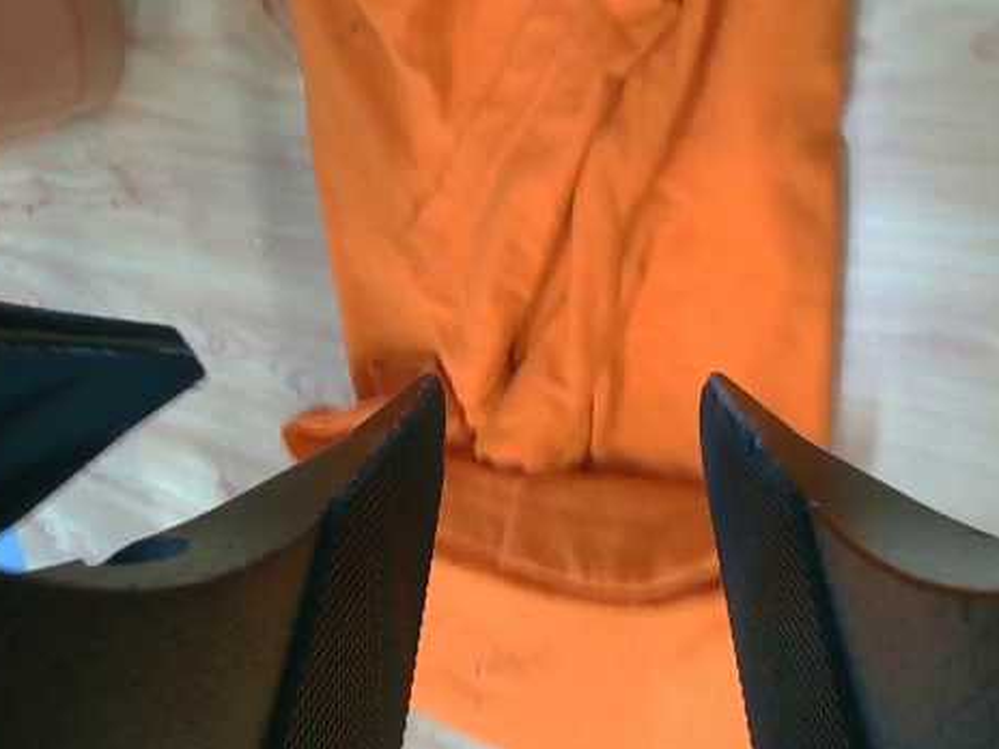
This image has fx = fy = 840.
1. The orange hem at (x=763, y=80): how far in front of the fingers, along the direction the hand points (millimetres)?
Roughly 101 millimetres.
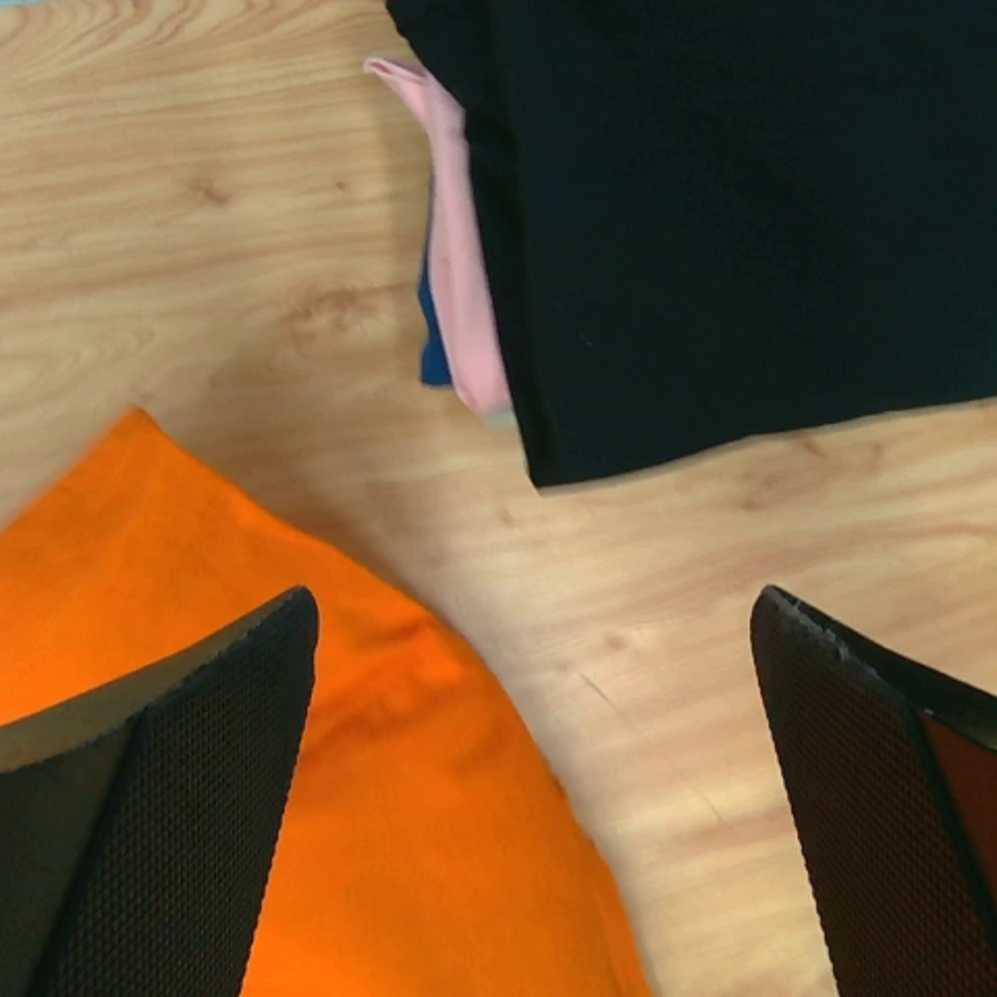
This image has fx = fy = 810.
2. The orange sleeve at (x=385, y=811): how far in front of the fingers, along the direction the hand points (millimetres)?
Roughly 50 millimetres.
